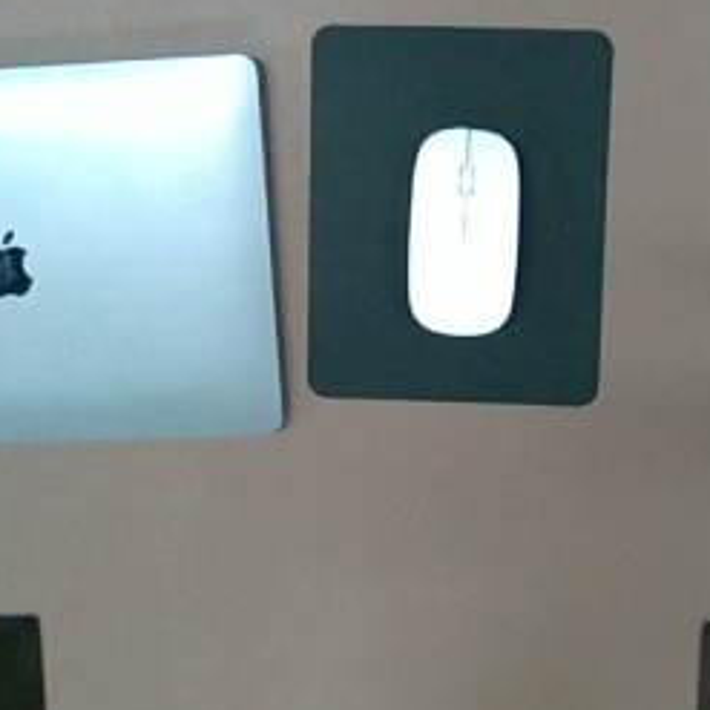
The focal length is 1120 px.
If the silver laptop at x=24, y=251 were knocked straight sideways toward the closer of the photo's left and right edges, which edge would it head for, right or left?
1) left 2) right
1
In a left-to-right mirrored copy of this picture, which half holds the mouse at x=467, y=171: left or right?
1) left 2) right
1
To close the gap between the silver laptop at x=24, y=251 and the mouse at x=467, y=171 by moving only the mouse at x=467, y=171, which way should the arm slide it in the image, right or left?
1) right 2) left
2
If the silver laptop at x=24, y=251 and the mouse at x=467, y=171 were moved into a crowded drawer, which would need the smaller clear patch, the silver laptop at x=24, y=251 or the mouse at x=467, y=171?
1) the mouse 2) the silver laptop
1
